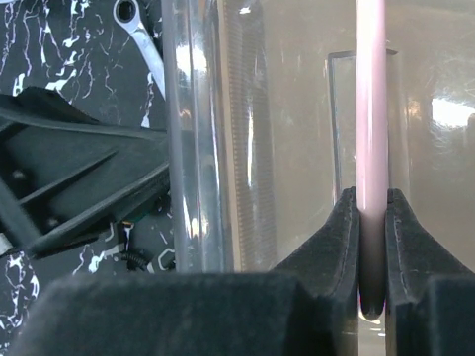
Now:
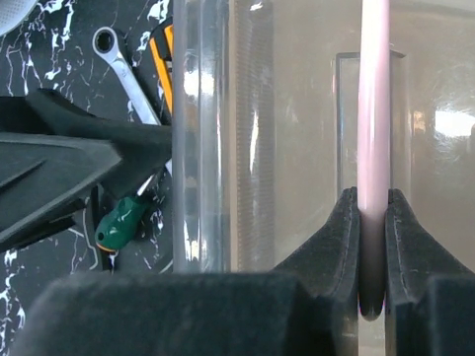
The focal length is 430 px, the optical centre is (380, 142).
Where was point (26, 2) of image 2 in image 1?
out of view
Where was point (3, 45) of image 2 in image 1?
[20, 10]
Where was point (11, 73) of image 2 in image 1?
[28, 39]
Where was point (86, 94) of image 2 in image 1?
[105, 63]
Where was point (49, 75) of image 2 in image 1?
[67, 43]
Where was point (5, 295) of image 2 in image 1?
[18, 262]
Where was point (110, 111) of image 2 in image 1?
[128, 84]
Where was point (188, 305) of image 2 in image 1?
on the gripper
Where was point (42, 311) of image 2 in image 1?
on the gripper
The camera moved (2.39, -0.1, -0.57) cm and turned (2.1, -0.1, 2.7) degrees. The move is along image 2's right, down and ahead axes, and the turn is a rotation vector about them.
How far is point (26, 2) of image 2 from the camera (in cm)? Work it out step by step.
Same point in image 1: out of view, so can't triangulate
Estimated depth ~ 48.3 cm
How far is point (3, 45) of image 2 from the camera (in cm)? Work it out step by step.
Same point in image 1: (20, 10)
Lens distortion: too large to triangulate
Estimated depth ~ 49.4 cm
